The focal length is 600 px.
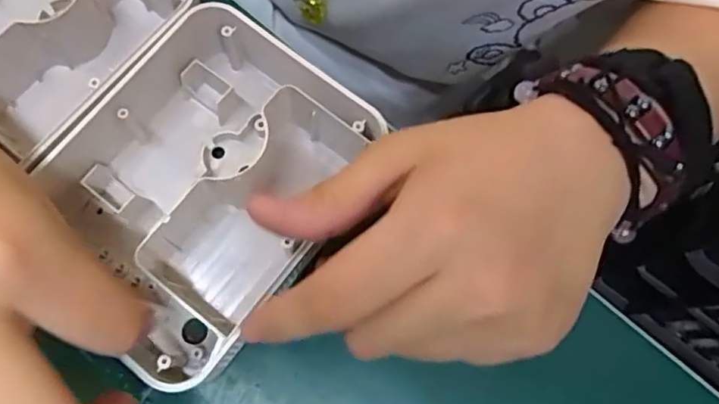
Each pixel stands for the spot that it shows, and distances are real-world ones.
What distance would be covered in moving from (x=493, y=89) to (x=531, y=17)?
0.050 meters

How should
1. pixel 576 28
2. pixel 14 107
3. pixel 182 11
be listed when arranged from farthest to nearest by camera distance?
pixel 576 28, pixel 14 107, pixel 182 11

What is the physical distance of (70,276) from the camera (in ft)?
0.495

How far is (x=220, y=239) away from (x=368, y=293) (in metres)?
0.104

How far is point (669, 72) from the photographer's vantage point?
0.220 metres

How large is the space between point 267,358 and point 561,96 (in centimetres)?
15.2

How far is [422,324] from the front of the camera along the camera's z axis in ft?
0.563

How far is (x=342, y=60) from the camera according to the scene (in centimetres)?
37.7

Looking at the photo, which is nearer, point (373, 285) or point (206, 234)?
point (373, 285)

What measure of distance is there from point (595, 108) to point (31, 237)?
0.177 meters

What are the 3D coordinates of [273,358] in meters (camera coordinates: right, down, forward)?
(-0.036, 0.065, 0.245)

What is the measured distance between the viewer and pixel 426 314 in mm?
169

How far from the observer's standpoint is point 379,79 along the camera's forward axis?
37.8 centimetres

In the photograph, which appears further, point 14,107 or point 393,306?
point 14,107

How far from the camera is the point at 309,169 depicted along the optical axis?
0.262m

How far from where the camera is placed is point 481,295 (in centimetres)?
16.4

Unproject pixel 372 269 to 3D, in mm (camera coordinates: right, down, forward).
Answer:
(3, 19, 165)

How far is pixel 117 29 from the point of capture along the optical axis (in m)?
0.268

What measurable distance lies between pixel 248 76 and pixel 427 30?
91mm

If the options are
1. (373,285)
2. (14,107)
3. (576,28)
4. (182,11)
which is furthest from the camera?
(576,28)

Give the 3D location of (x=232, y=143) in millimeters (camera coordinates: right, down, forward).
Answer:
(-56, -26, 259)

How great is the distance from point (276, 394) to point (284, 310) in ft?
0.258
